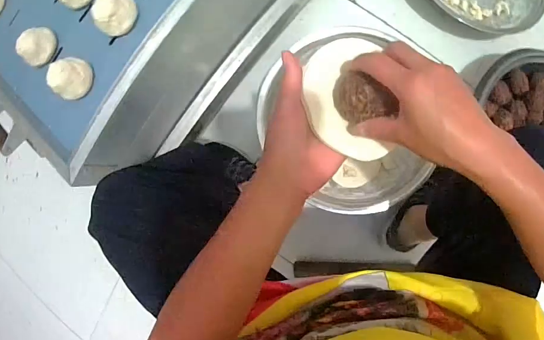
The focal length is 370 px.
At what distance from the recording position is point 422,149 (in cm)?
27.1

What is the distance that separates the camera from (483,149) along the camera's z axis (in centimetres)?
25.1

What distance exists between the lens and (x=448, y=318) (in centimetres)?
35.9

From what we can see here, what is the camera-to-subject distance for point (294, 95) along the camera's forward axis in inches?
12.27

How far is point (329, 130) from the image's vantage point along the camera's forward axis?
34.3cm

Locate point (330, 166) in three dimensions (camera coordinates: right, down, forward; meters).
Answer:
(0.055, -0.004, 0.347)

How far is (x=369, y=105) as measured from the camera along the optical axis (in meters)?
0.310

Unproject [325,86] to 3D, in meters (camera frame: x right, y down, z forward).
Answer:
(0.050, -0.080, 0.343)

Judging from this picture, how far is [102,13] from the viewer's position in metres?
0.463

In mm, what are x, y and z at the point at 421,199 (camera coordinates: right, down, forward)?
(319, 60, 737)

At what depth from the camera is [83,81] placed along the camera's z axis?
49.8 cm

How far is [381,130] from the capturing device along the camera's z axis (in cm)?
29.8
